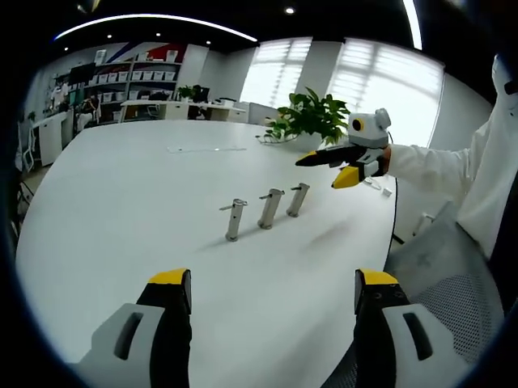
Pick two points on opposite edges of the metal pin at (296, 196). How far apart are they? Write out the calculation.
Real span ≈ 6.8 cm
Opposite edges: (289, 215), (302, 182)
Span in pixels = sqrt((302 - 289)^2 + (215 - 182)^2) = 35 px
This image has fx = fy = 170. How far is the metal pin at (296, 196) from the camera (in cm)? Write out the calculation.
Depth = focal length * real span / span in pixels = 170 * 6.8 / 35 = 33.0 cm
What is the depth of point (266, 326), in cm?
14.0
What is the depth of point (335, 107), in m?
0.762
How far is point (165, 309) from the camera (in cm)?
5.9
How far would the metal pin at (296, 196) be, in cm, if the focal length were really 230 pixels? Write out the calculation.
Depth = focal length * real span / span in pixels = 230 * 6.8 / 35 = 44.7 cm
